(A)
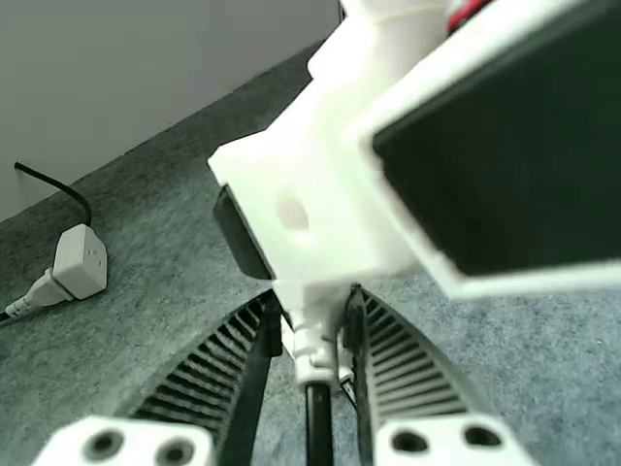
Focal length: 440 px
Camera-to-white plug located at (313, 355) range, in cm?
11.3 cm
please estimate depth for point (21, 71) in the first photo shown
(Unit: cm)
40.6 cm
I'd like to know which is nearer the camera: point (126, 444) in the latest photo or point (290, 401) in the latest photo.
point (126, 444) in the latest photo
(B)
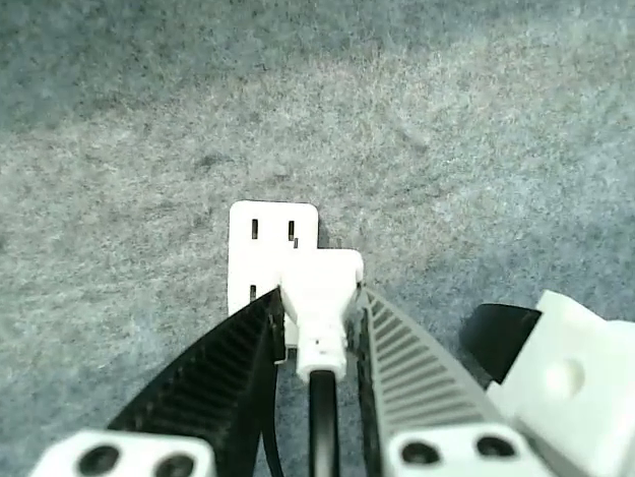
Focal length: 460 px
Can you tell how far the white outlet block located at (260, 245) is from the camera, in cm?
15.4 cm
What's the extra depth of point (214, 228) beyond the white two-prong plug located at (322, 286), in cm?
4.0 cm
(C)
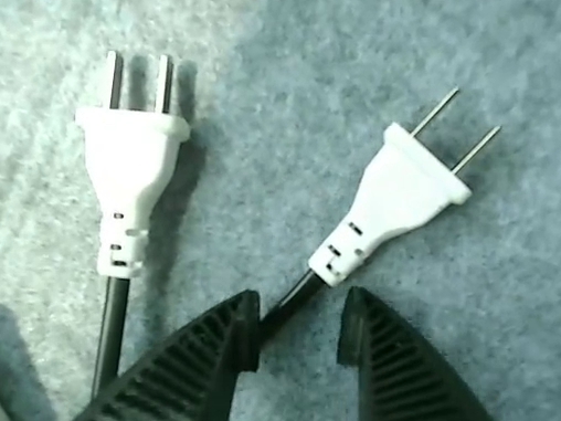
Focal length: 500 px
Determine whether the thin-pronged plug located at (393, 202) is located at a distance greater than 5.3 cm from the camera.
yes
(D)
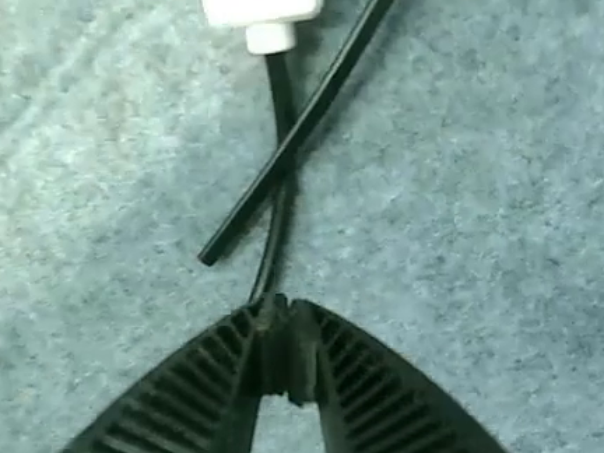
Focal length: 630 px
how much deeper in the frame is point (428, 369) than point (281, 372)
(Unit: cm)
8.5 cm
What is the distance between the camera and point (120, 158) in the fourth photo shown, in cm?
18.6 cm
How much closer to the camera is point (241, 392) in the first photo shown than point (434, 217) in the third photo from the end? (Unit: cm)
9.8 cm
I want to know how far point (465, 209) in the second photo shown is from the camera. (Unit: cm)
18.9 cm
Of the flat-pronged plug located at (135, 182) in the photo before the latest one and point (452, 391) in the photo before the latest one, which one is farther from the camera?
the flat-pronged plug located at (135, 182) in the photo before the latest one
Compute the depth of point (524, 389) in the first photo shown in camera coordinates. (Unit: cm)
20.9 cm
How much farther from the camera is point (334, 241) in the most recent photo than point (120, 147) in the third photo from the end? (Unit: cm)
3.0 cm
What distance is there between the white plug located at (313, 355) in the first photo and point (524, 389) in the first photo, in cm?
14.5 cm
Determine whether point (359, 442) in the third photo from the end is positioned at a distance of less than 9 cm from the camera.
no
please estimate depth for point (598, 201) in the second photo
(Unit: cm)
20.1 cm
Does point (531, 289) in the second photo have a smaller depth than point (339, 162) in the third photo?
no
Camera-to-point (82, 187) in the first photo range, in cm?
46.9 cm
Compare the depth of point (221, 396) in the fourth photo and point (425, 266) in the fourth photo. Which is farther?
point (425, 266) in the fourth photo
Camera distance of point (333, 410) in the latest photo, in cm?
9.8 cm
